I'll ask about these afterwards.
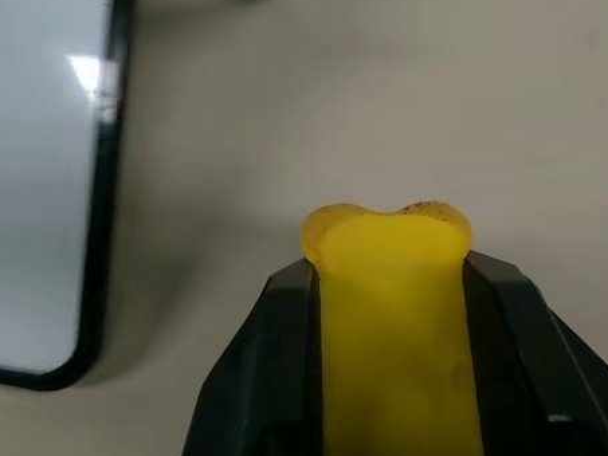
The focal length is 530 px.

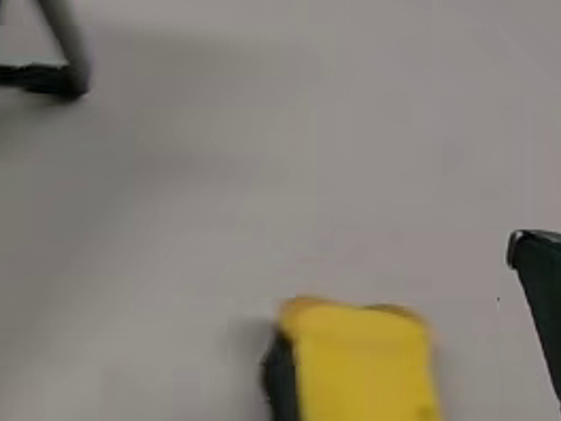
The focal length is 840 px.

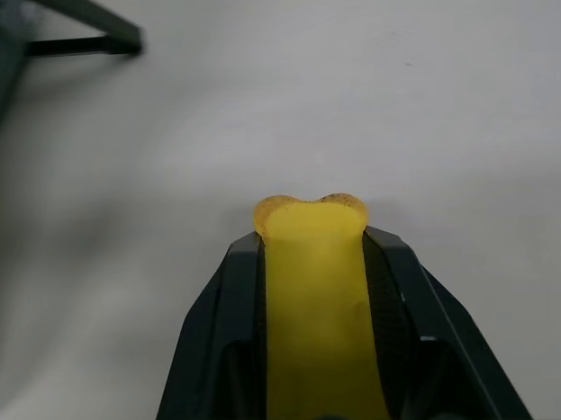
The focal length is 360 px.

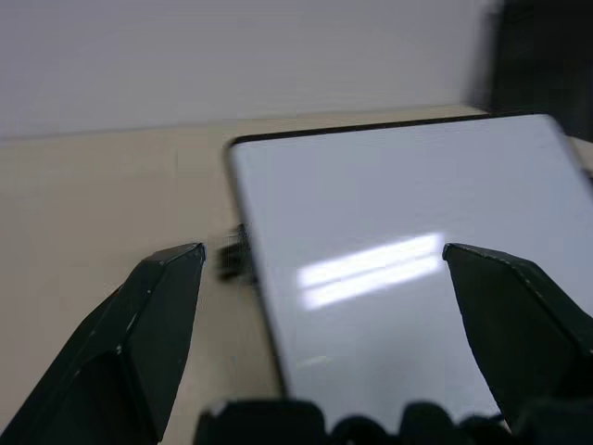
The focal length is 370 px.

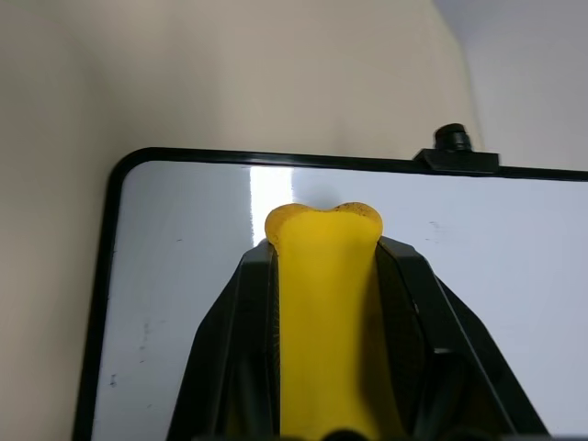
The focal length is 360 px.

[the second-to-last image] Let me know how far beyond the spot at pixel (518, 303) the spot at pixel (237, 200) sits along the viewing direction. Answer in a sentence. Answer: The extra depth of the spot at pixel (237, 200) over the spot at pixel (518, 303) is 13.9cm.
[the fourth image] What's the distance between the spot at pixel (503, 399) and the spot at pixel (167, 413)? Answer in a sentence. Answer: In the real scene, the spot at pixel (503, 399) and the spot at pixel (167, 413) are separated by 7.0cm, point to point.
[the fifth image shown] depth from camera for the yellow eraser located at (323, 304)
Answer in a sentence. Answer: Seen from the camera, the yellow eraser located at (323, 304) lies at a depth of 8.8cm.
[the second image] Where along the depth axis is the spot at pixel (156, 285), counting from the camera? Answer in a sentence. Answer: The depth of the spot at pixel (156, 285) is 26.3cm.
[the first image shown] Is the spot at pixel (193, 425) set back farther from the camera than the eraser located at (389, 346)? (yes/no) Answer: no
